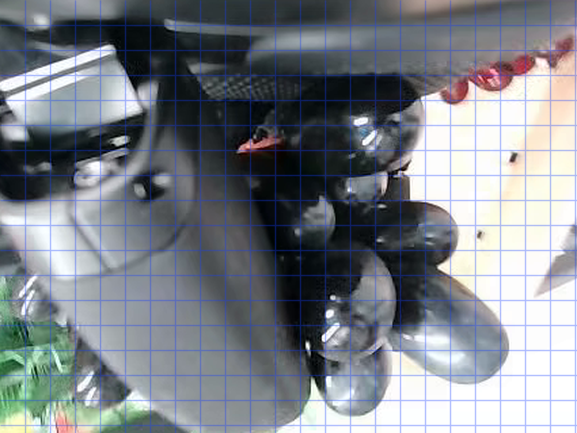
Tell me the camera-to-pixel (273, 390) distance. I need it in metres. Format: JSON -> {"answer_m": 0.078}
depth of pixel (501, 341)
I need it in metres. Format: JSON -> {"answer_m": 0.089}
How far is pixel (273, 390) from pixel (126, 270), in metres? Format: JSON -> {"answer_m": 0.042}
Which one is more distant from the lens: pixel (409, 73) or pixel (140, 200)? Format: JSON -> {"answer": "pixel (409, 73)"}
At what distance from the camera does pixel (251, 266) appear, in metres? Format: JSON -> {"answer_m": 0.066}
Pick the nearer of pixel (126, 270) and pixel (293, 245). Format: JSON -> {"answer": "pixel (126, 270)"}
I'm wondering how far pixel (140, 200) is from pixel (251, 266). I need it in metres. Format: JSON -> {"answer_m": 0.024}
